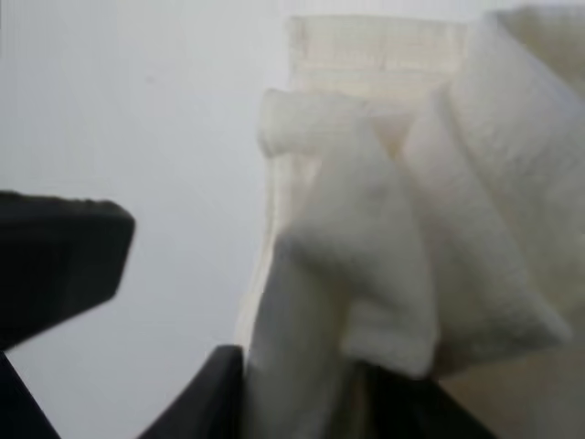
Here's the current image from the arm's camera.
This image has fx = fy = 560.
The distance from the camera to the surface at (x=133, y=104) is 27 centimeters.
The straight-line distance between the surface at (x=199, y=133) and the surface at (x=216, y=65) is 3 centimeters.
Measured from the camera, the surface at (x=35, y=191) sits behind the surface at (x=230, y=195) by 14 centimeters.
